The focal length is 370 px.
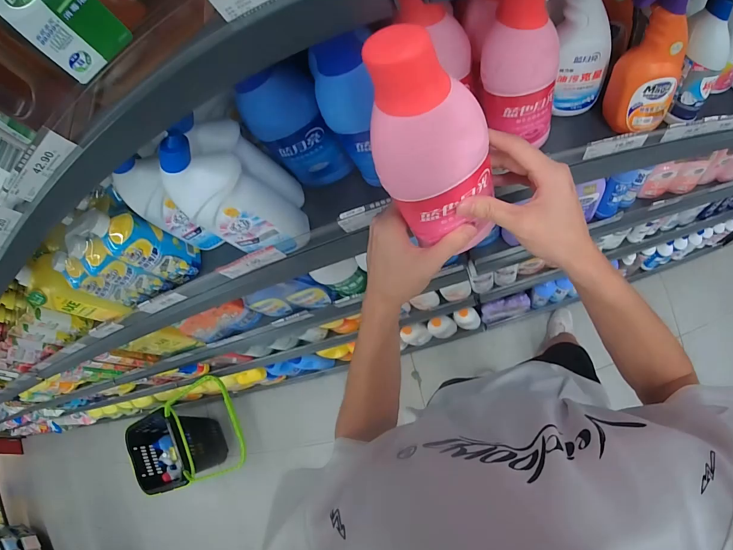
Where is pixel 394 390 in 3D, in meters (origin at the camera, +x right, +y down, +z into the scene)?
(0.033, 0.146, 0.447)

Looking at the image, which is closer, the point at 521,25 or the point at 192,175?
the point at 521,25

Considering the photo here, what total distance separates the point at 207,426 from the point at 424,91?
215.6 centimetres

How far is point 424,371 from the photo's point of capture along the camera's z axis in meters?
1.520

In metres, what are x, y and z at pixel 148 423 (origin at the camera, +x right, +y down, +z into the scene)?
(-1.177, 0.743, 1.582)

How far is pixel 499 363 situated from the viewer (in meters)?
1.358

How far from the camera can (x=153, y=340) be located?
790 mm

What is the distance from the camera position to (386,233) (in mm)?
335

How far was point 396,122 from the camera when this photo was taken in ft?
0.683

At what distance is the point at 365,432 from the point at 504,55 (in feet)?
1.484

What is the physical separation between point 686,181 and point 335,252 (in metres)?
0.767

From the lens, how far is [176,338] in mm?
822

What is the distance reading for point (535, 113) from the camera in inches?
13.67

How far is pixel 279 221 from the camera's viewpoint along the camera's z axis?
17.41 inches

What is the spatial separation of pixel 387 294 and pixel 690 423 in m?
0.305

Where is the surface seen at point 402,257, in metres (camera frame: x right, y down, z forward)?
(0.033, -0.016, 0.338)

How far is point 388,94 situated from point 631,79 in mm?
329

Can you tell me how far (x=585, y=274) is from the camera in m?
0.278

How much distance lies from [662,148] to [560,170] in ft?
1.416
